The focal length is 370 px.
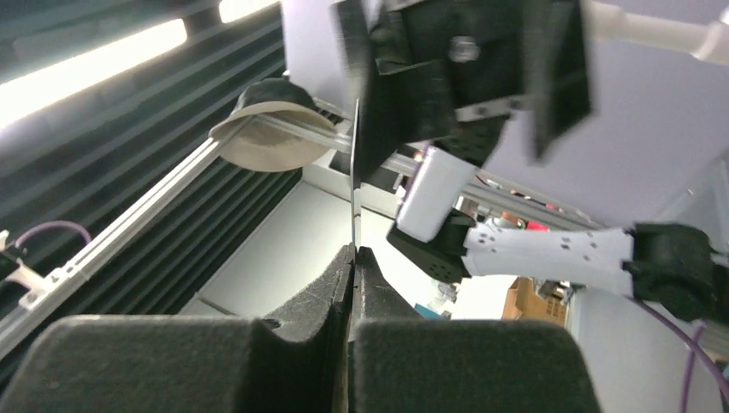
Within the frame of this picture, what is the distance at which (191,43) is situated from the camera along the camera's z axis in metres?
2.167

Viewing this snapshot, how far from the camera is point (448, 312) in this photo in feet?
9.947

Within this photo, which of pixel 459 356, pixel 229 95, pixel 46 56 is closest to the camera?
pixel 459 356

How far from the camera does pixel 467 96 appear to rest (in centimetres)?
24.5

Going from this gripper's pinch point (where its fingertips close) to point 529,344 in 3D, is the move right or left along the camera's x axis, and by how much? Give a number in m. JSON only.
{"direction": "right", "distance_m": 0.019}

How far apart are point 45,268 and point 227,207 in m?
1.304

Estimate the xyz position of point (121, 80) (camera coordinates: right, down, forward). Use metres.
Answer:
(-1.274, -0.634, 1.884)

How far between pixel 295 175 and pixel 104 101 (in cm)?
224.9

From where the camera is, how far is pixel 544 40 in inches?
6.62

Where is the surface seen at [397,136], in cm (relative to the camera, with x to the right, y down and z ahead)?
(1.7, -4.5, 24.7)

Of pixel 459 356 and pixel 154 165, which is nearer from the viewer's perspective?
pixel 459 356

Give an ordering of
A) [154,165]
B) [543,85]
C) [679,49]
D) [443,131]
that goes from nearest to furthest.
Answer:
[543,85] → [443,131] → [679,49] → [154,165]

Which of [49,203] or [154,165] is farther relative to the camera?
[154,165]

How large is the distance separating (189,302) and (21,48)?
2274 millimetres

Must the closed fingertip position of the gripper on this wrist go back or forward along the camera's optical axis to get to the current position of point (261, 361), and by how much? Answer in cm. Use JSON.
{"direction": "back", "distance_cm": 11.3}

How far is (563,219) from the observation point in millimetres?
753

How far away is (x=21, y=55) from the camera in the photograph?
1.479 meters

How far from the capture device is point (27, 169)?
1663 millimetres

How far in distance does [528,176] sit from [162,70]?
6.881ft

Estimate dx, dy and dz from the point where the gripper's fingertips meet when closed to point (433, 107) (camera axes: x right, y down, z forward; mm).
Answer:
(47, -82, 95)

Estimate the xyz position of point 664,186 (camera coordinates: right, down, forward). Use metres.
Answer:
(0.519, -0.033, 0.654)

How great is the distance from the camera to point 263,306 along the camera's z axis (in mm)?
3295

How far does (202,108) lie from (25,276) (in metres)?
2.112

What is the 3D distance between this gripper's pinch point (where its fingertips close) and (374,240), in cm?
362.0

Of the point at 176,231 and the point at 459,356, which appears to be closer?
the point at 459,356

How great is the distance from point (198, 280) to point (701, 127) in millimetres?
3427

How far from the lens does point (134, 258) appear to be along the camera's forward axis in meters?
2.443
